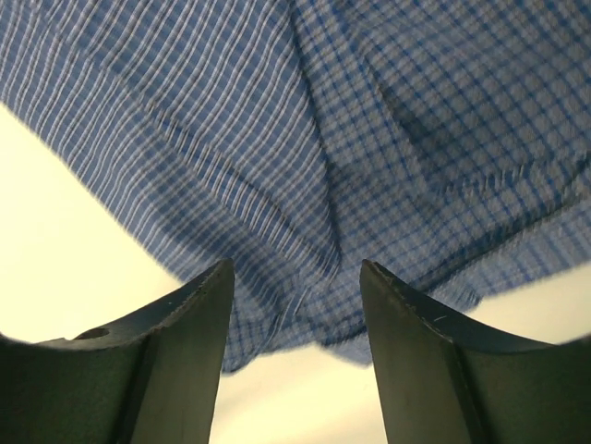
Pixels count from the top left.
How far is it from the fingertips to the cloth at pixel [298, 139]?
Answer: 7.9cm
